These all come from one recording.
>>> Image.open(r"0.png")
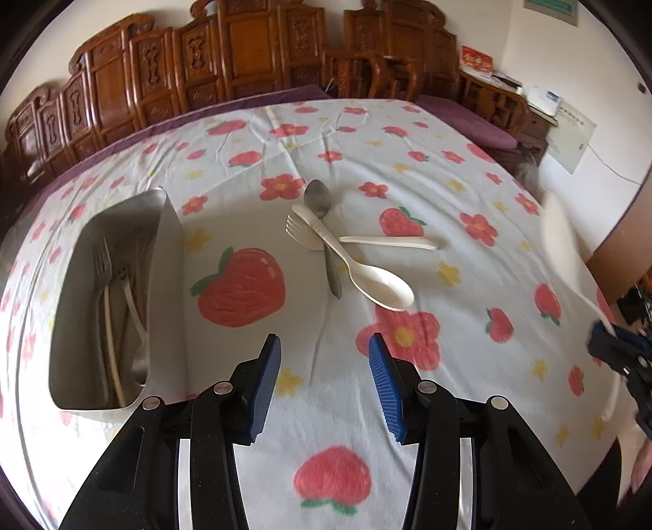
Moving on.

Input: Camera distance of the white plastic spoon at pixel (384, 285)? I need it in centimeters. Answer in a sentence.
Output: The camera is 20.8 centimeters from the white plastic spoon at pixel (384, 285).
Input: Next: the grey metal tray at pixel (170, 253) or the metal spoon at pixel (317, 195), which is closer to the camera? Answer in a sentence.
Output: The grey metal tray is closer to the camera.
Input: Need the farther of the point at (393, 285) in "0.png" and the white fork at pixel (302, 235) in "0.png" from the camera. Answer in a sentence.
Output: The white fork at pixel (302, 235) in "0.png" is farther.
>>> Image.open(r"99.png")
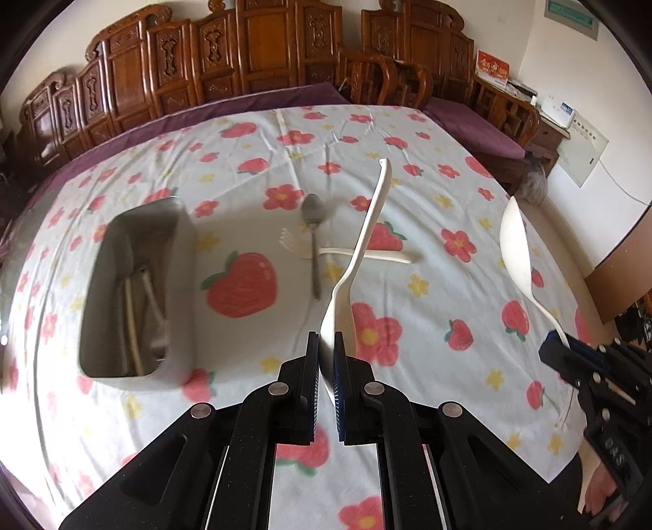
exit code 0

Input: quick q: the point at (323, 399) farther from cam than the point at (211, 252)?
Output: no
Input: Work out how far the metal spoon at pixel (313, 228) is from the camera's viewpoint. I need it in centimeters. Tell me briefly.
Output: About 29.8 centimeters from the camera.
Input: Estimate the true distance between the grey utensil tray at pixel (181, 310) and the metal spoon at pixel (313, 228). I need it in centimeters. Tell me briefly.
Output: Roughly 17.5 centimeters in a straight line.
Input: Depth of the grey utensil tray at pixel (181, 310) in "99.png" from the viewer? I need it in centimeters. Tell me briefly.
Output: Maybe 20.1 centimeters.
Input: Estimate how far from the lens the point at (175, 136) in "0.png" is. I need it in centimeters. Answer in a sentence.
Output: It's about 39.9 centimeters away.
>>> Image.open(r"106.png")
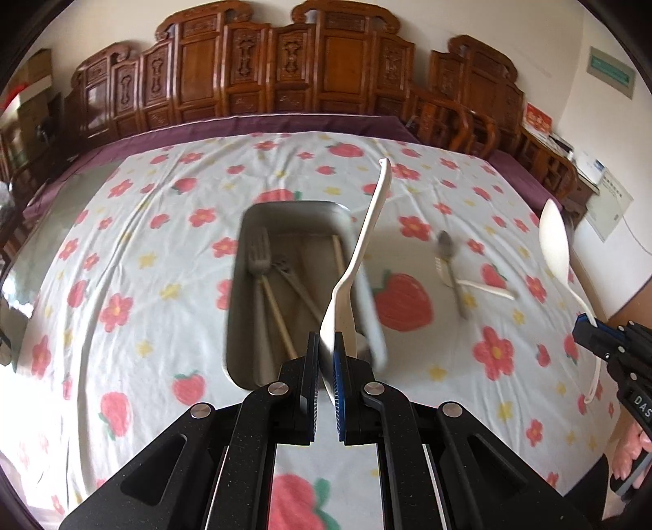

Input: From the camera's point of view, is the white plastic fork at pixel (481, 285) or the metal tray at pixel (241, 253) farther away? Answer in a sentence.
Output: The more distant is the white plastic fork.
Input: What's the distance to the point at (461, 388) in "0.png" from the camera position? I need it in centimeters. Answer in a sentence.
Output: It's 15.9 centimeters away.
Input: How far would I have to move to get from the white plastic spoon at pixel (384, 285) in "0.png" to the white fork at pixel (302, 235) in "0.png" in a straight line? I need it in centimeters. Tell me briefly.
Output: Somewhere around 9.2 centimeters.
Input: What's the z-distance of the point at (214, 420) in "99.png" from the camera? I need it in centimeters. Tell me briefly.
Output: 6.4 centimeters or so.
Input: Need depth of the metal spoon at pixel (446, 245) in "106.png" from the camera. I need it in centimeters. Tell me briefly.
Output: Somewhere near 32.7 centimeters.
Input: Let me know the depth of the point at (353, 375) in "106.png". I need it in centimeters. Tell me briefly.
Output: About 9.0 centimeters.
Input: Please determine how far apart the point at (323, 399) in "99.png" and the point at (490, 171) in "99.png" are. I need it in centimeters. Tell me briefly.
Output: Roughly 109.1 centimeters.
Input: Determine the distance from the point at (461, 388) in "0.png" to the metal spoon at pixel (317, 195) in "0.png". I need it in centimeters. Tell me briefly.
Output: 23.0 centimeters or so.
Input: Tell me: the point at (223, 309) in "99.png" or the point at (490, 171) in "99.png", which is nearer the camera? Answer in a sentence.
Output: The point at (223, 309) in "99.png" is closer.
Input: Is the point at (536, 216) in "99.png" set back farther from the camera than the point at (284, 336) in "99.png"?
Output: yes
